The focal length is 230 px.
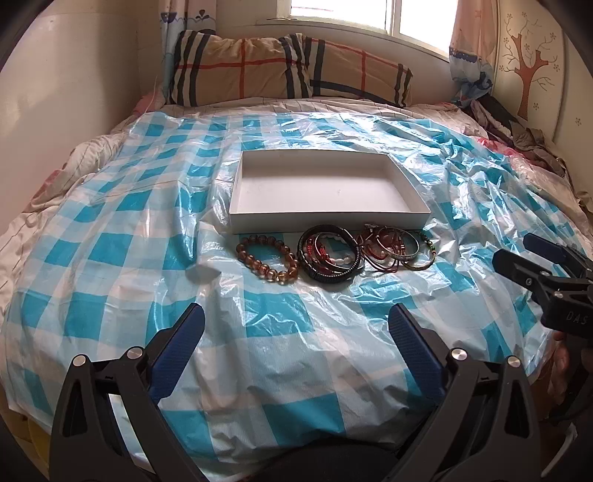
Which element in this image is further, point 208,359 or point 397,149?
point 397,149

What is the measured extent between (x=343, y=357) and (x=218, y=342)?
4.08 inches

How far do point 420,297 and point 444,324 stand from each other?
0.138 ft

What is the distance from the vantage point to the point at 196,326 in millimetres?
101

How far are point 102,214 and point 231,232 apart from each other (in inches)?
9.69

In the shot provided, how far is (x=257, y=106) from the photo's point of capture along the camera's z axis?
792 mm

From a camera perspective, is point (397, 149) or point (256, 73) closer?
point (397, 149)

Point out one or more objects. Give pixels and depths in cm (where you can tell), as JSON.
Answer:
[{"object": "amber-brown beaded bracelet", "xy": [268, 258]}, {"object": "blue-and-white checked plastic sheet", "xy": [111, 267], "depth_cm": 21.5}, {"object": "shallow white rectangular cardboard tray", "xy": [330, 185], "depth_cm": 38.4}]

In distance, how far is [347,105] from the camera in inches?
31.52

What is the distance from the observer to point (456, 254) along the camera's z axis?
0.915 ft

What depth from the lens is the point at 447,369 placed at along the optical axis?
0.190ft

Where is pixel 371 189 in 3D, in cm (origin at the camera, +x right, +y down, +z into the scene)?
(13.7, -9.3, 38.6)

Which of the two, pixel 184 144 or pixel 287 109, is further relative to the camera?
pixel 287 109

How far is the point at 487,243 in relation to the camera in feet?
0.94

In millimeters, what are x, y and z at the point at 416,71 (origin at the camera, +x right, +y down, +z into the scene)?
(699, -985, 904)

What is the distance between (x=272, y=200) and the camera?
0.35m

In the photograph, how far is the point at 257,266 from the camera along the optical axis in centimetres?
25.2

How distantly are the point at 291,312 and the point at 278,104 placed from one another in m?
0.85
